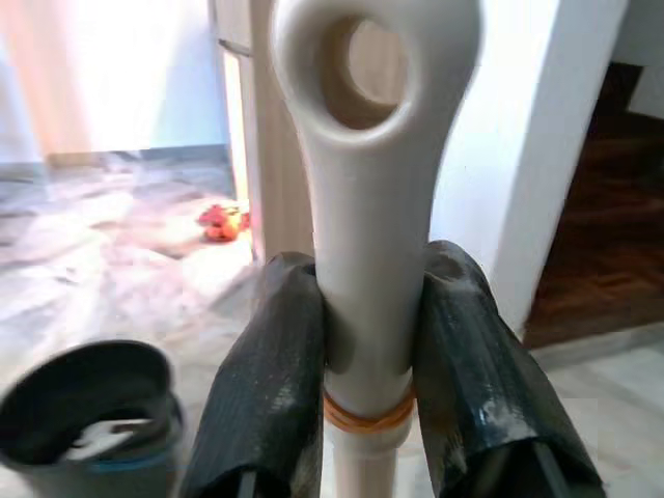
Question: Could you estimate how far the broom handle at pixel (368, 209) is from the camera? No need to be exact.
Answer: 0.07 metres

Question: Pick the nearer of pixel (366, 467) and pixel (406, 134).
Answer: pixel (406, 134)

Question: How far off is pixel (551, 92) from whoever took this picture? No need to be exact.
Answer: 0.77 metres

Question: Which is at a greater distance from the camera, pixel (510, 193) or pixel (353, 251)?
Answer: pixel (510, 193)

